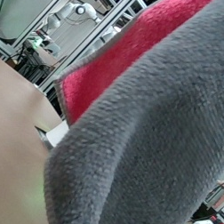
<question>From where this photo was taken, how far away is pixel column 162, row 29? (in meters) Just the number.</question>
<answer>0.168</answer>
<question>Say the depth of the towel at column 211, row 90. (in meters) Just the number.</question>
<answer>0.144</answer>
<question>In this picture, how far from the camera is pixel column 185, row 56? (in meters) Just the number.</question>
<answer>0.140</answer>
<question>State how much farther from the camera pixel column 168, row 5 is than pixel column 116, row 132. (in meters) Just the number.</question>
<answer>0.037</answer>
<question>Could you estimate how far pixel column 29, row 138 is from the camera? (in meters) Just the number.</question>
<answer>0.887</answer>
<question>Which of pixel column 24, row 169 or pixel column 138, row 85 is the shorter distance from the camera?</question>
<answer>pixel column 138, row 85</answer>
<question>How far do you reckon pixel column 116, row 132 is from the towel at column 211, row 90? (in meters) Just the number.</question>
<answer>0.044</answer>
